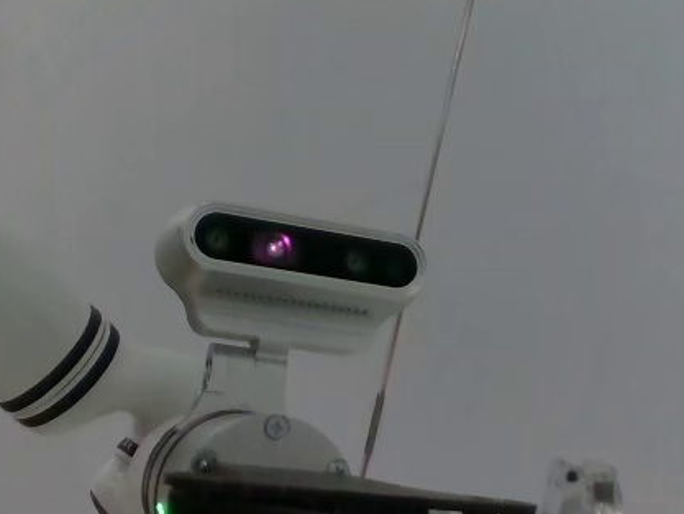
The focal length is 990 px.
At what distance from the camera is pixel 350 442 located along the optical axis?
701 mm

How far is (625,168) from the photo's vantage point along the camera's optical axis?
2.263 feet

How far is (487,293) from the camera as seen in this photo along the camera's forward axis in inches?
27.35

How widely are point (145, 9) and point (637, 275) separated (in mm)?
382

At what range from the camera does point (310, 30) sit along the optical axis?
2.223 ft

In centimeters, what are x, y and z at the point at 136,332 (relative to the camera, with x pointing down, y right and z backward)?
(5.3, -14.4, -69.7)

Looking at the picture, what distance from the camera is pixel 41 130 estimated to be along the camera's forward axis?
26.98 inches

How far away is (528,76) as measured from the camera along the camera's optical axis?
0.68m

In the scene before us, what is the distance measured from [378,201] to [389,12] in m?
0.13

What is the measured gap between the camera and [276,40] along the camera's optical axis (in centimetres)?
67.8

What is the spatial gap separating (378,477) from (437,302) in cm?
13.1

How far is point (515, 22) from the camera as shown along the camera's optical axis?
0.68 metres

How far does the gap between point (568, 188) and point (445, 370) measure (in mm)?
152

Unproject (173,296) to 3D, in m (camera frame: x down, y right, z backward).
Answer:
(0.028, -0.118, -0.694)

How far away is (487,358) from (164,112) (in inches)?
11.09

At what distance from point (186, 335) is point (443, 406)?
18.8 centimetres

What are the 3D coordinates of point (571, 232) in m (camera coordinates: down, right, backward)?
(-0.017, 0.159, -0.692)

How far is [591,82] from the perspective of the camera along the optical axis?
26.94 inches
